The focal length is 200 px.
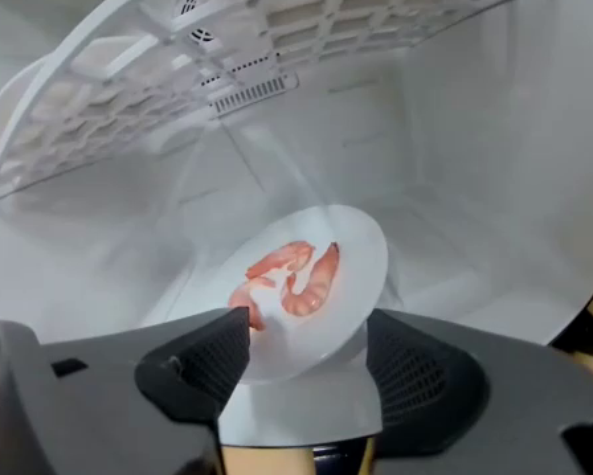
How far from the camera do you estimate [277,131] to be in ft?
0.615

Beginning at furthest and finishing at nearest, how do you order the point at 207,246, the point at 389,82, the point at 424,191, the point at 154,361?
the point at 207,246 → the point at 424,191 → the point at 389,82 → the point at 154,361

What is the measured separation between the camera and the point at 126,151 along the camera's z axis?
0.589 ft

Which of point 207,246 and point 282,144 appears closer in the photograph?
point 282,144

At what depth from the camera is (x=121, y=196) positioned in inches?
6.96

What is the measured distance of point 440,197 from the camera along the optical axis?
180mm

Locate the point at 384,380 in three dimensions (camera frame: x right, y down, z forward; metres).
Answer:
(0.039, 0.066, 0.078)

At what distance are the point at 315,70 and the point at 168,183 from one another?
204mm

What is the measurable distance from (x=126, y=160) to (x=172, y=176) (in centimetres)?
6.1

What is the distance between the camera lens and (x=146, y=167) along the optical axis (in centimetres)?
19.6

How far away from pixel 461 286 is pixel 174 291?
256 millimetres

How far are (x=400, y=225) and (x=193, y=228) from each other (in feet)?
0.771

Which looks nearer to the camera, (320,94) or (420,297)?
(420,297)

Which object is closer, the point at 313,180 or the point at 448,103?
the point at 448,103

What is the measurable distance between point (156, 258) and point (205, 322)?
18.7 centimetres

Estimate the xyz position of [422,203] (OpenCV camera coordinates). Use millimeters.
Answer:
(133, -34, 188)

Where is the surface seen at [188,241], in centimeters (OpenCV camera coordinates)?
(-13.9, 0.7, 24.2)

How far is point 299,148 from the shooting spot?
19.7 cm

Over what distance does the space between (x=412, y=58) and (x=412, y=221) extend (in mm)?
165

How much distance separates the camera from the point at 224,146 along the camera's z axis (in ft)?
0.632

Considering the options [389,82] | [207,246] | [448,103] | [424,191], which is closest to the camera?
[448,103]

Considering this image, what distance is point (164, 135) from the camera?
182 millimetres

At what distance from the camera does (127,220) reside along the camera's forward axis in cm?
18.2
